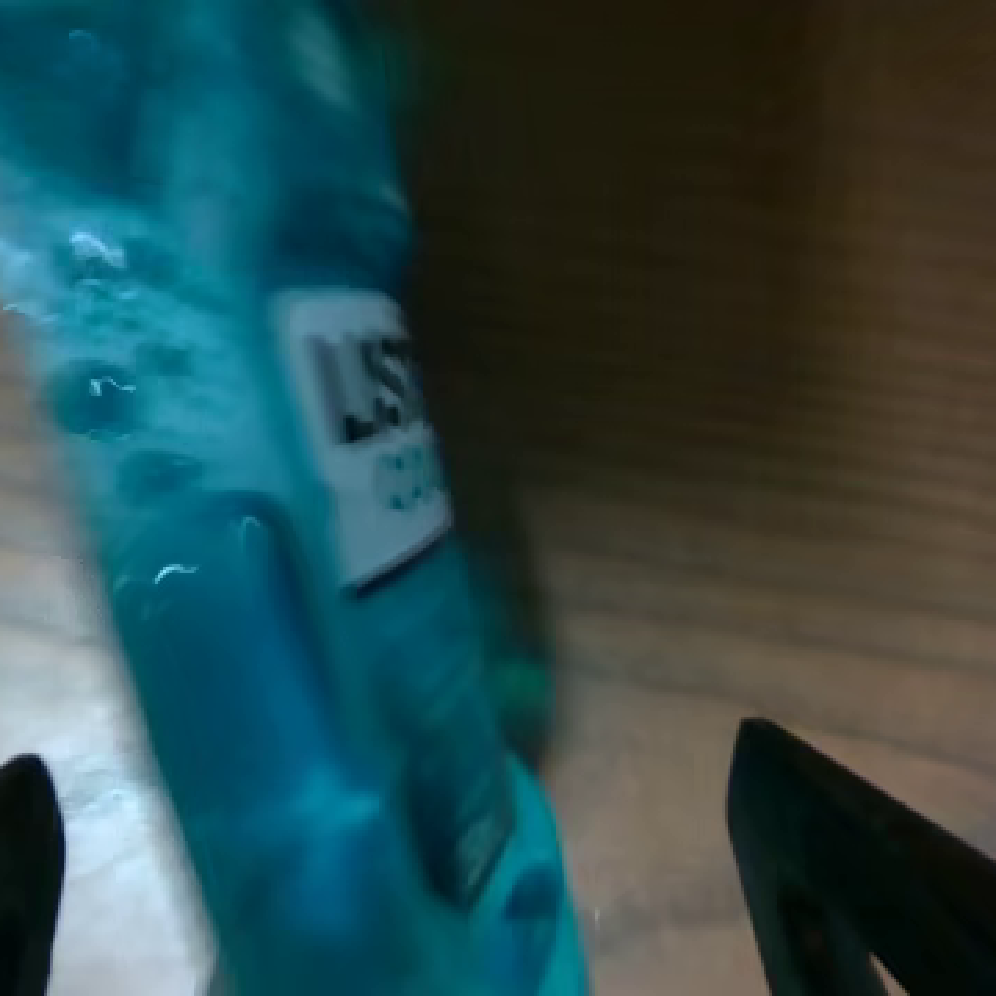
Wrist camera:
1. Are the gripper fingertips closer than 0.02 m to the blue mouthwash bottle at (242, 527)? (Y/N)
N
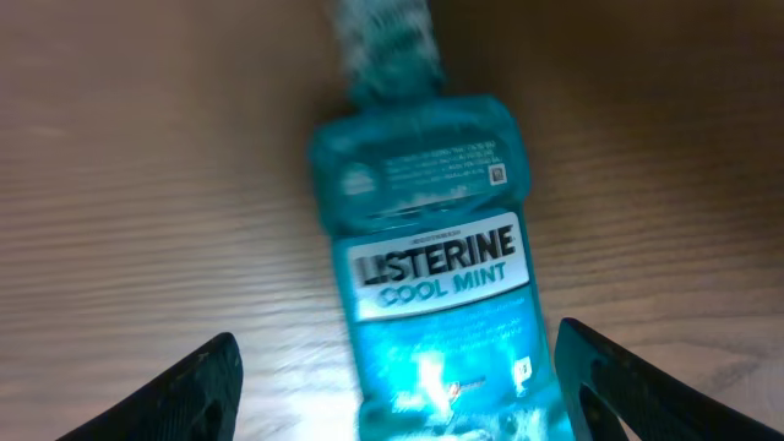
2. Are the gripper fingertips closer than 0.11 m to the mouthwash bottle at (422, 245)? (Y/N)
Y
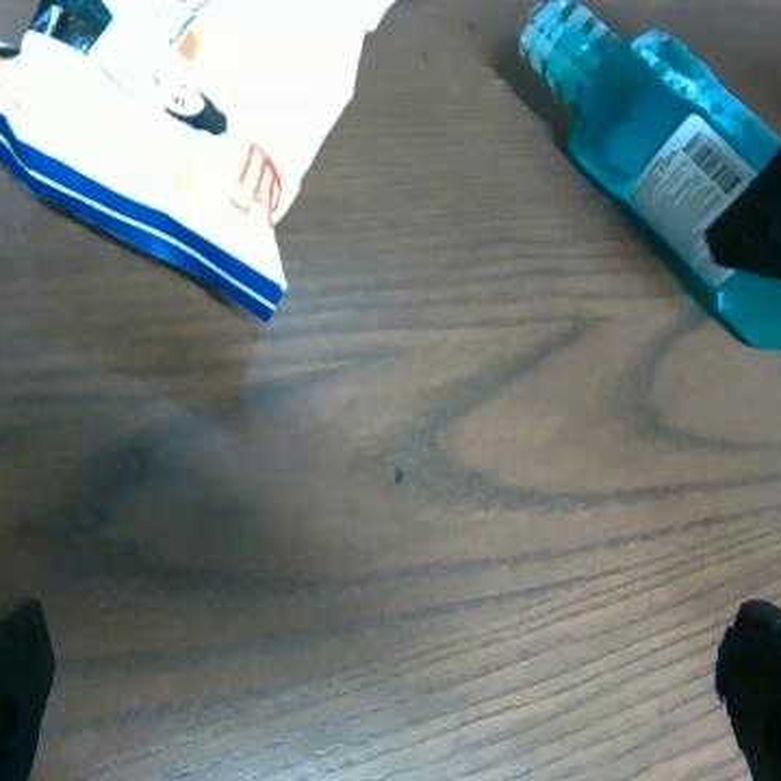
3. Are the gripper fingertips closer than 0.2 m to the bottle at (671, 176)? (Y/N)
N
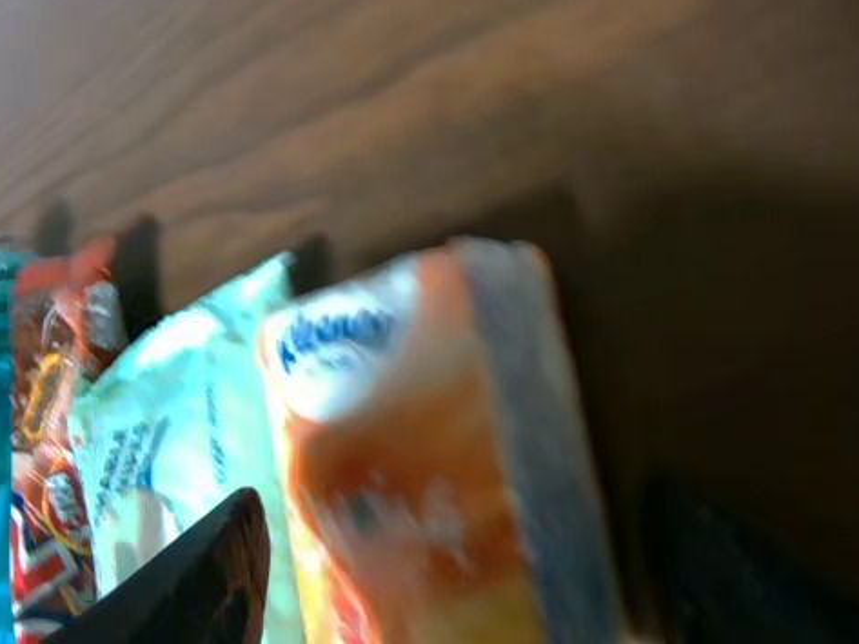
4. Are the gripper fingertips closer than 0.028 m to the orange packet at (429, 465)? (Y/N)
Y
